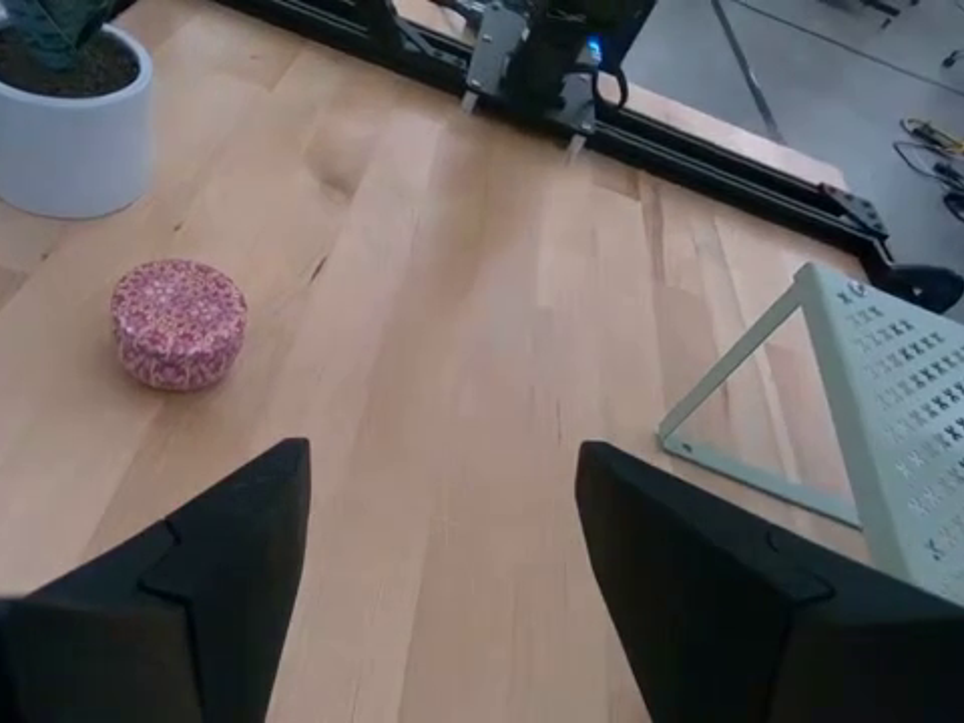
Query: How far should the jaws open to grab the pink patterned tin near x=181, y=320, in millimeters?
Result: 57
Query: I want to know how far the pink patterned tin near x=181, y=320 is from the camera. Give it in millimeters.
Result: 301
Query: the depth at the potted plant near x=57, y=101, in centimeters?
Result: 31.8
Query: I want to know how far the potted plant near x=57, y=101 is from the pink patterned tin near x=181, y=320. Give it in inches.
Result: 5.1
